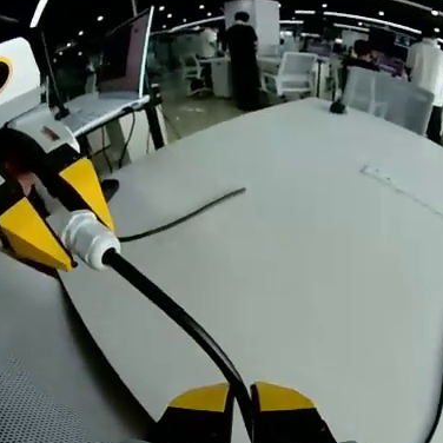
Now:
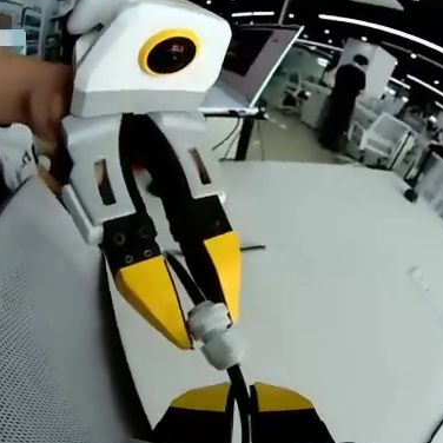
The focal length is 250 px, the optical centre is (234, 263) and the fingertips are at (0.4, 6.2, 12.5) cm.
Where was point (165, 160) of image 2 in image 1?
[22, 144]
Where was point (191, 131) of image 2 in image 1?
[38, 118]
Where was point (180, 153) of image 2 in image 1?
[34, 134]
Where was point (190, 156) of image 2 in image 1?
[42, 133]
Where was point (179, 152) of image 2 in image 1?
[32, 134]
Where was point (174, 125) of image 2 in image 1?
[25, 121]
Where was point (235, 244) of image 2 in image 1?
[88, 167]
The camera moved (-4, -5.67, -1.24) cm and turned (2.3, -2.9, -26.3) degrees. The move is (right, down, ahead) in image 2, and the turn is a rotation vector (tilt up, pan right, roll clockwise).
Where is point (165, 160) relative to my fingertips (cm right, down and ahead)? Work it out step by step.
Same point in image 1: (22, 144)
Lens distortion: too large to triangulate
Estimated depth: about 13.4 cm
Right of the camera: about -4.0 cm
Down from the camera: about -6.0 cm
From the fingertips = (right, down, depth) - fingertips = (-4.0, -6.0, 13.4) - (0.4, 6.2, 12.5) = (-4.4, -12.2, 0.9) cm
Between the fingers? no
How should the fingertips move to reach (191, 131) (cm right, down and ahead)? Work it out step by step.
Same point in image 1: (38, 118)
Lens distortion: too large to triangulate
Estimated depth: about 13.8 cm
Right of the camera: about -2.7 cm
Down from the camera: about -8.2 cm
From the fingertips = (right, down, depth) - fingertips = (-2.7, -8.2, 13.8) - (0.4, 6.2, 12.5) = (-3.1, -14.4, 1.3) cm
Between the fingers? no
